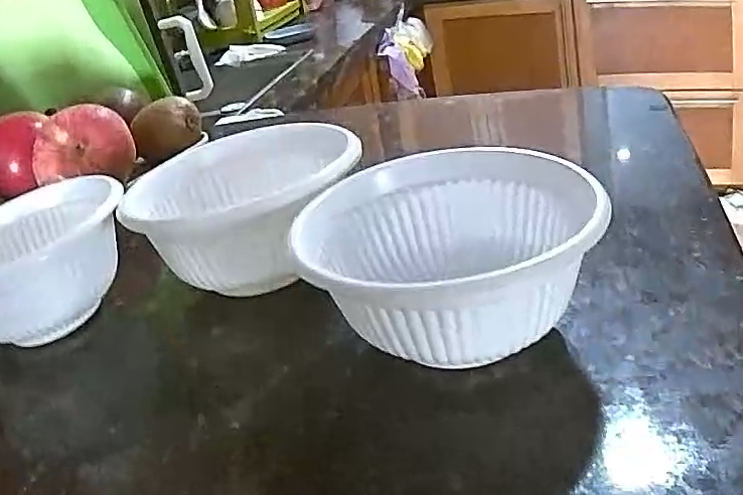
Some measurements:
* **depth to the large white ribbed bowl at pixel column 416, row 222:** 34.0 centimeters
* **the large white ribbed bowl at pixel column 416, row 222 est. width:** 10.3 centimeters
